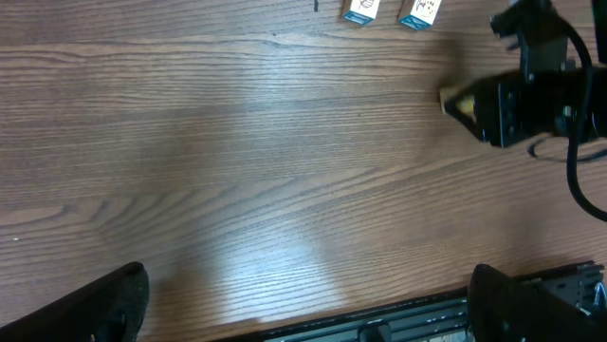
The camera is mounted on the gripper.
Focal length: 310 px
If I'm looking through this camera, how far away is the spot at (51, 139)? 31.3 centimeters
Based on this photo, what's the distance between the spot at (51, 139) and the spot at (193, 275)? 21.2 centimeters
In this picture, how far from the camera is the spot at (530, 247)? 48.2 centimeters
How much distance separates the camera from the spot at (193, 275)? 37.7 centimeters
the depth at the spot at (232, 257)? 38.2 centimeters
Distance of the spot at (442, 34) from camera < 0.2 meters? no
